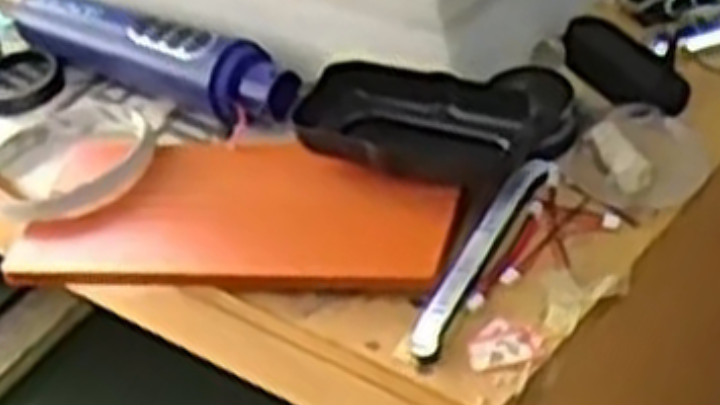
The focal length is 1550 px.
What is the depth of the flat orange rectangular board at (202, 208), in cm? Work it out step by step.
Edges: (21, 231), (448, 243)
Physical size: about 18.8 cm
Size in the image = sqrt((448 - 21)^2 + (243 - 231)^2) = 427 px
Distance = focal length * physical size / size in the image = 1550 * 18.8 / 427 = 68.2 cm
